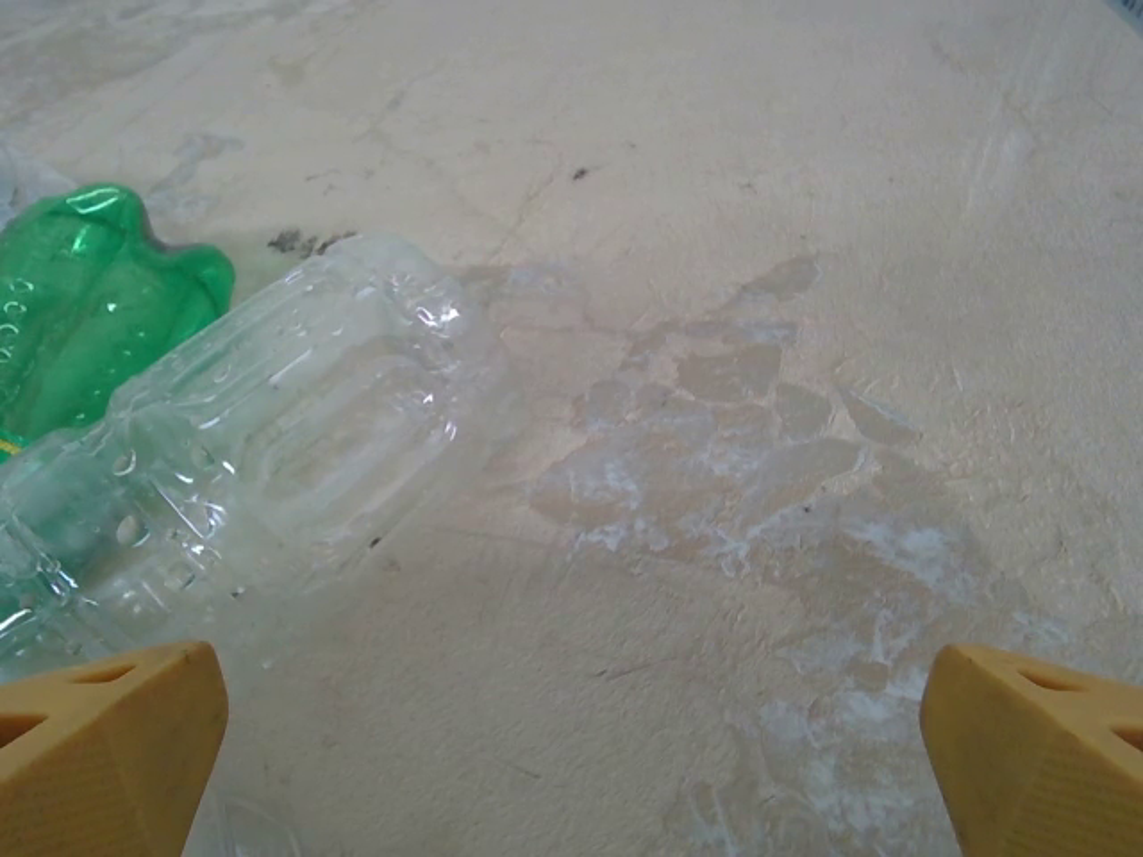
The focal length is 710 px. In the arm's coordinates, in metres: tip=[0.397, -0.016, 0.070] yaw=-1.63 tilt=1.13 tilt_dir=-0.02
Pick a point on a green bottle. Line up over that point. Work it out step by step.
Green bottle: pixel (97, 299)
Where the gripper would land: (600, 771)
Gap right in the picture ≈ -0.120 m
Gap up in the picture ≈ 0.099 m
Picture right, in the arm's axes = (cos(yaw), sin(yaw)) = (cos(-1.63), sin(-1.63)) = (-0.059, -0.998)
Picture up, in the arm's axes = (-sin(yaw), cos(yaw)) = (0.998, -0.059)
Move = gap right × picture right + gap up × picture up = -0.120 × (-0.059, -0.998) + 0.099 × (0.998, -0.059) = (0.106, 0.114) m
New position = tip + move = (0.397, -0.016) + (0.106, 0.114) = (0.503, 0.098) m
Distance to move = √(0.106² + 0.114²) = 0.156 m
Lined up before the move (within 0.02 m)? 0.156 ≥ 0.02, so no
